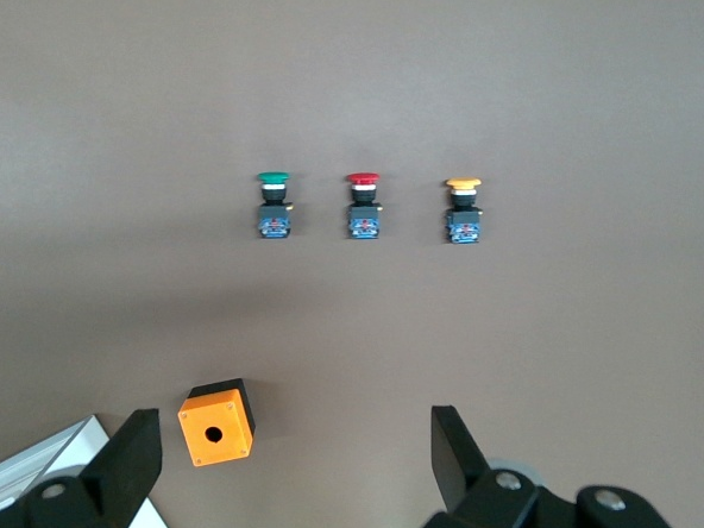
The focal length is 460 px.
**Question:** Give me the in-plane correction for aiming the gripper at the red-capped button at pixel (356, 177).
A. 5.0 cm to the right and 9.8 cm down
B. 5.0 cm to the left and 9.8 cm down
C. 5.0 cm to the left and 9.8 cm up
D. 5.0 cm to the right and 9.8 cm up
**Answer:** D

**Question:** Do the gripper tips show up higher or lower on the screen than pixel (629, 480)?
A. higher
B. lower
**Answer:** A

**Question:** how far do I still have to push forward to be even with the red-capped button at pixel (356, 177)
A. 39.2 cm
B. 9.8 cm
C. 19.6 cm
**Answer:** A

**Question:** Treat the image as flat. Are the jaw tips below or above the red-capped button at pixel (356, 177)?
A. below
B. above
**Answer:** A

